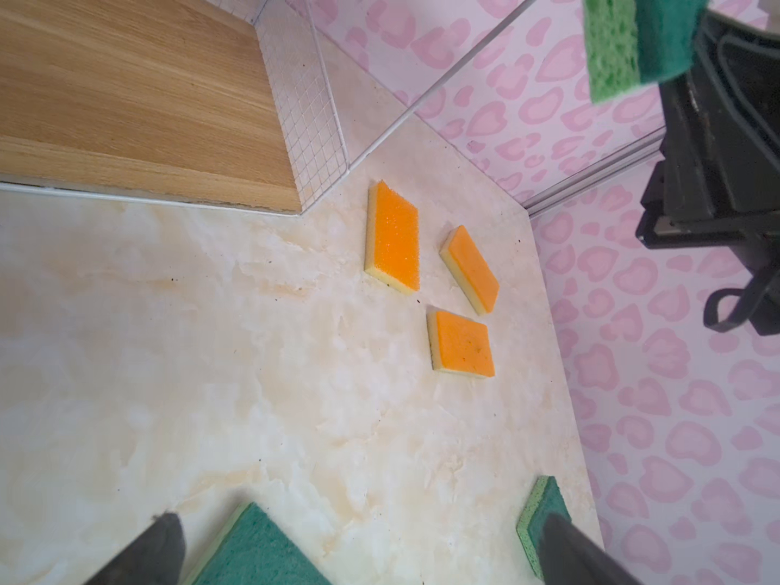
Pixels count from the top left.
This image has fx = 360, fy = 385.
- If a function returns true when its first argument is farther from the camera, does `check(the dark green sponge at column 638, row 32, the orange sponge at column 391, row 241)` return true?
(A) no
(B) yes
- (A) no
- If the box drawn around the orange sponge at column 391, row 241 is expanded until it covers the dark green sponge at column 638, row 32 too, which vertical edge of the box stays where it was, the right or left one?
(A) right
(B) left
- (B) left
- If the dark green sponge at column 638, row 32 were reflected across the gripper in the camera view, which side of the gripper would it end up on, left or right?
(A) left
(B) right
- (A) left
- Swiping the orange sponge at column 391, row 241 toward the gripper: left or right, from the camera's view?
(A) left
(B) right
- (A) left
